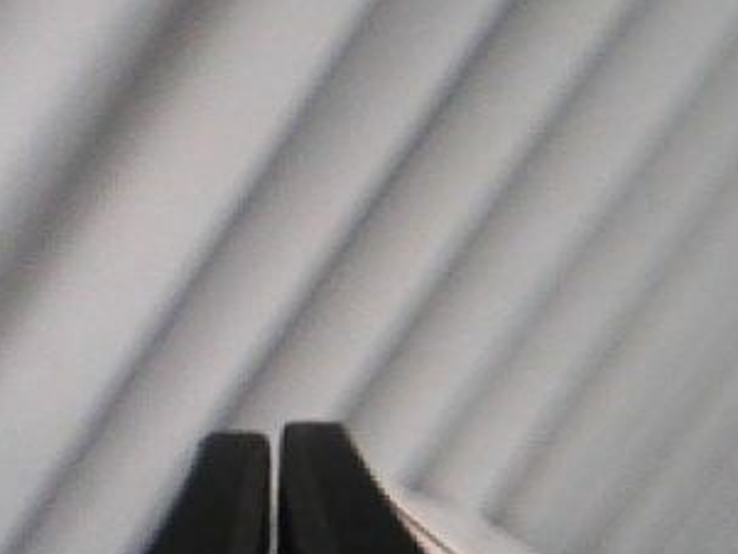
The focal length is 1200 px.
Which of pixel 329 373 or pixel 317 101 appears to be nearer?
pixel 317 101

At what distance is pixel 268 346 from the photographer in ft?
2.860

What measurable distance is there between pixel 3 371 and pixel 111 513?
0.509ft

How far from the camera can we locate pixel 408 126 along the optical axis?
87.0 centimetres

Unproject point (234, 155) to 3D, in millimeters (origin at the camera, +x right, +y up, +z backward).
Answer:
(-89, 80, -785)

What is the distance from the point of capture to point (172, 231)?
778mm

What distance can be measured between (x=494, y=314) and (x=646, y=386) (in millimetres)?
217

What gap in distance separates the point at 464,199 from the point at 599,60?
6.20 inches

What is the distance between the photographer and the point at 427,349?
977mm

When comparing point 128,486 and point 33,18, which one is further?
point 128,486

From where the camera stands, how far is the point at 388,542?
0.090m

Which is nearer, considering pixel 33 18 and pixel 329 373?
pixel 33 18

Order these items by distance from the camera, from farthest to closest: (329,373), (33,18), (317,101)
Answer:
(329,373) → (317,101) → (33,18)

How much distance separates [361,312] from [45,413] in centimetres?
25.7

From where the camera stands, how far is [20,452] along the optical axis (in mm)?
774

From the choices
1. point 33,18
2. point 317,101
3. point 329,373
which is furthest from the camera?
point 329,373

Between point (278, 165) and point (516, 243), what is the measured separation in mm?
256

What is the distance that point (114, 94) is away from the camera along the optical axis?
711 mm

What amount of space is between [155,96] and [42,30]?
8.8 cm

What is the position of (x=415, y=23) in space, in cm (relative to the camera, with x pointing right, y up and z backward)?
(3.3, 17.7, -83.4)

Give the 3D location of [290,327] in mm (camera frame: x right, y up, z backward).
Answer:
(-57, -37, -878)

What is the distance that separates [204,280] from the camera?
811mm

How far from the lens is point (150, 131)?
29.02 inches
